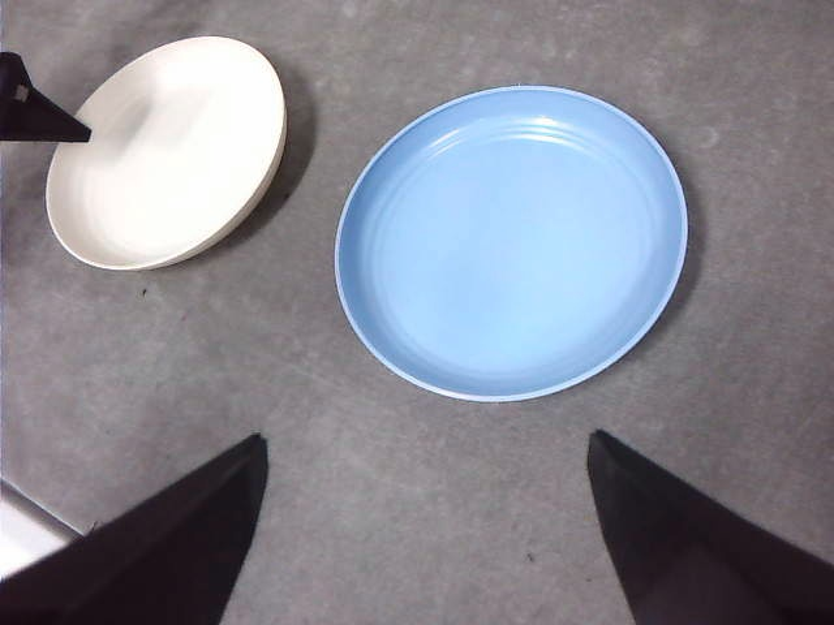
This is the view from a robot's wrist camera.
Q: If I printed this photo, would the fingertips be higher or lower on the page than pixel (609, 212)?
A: lower
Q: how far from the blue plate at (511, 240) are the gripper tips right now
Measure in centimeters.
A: 24.9 cm
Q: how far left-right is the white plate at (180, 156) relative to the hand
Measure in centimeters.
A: 18.9 cm left
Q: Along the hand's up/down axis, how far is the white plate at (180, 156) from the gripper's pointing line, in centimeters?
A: 1.9 cm up
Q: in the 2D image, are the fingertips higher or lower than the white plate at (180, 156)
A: lower
